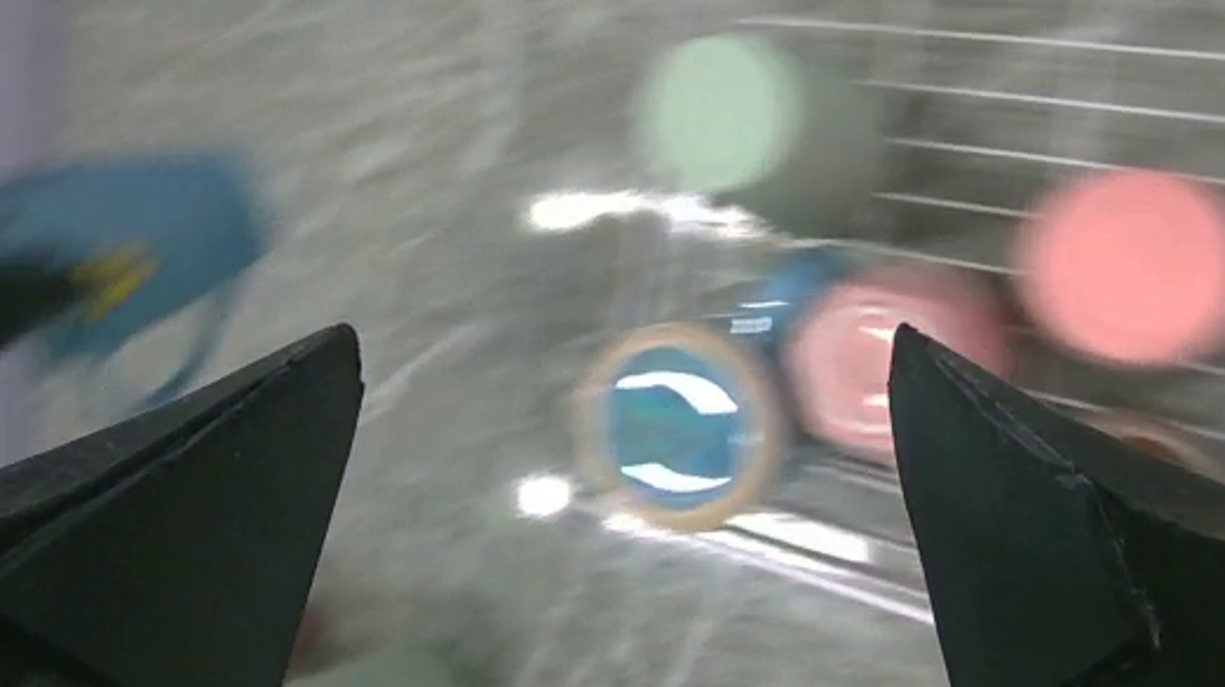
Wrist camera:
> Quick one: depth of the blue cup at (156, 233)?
~0.372 m
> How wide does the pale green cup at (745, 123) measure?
~0.061 m
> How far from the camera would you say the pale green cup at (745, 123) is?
~0.338 m
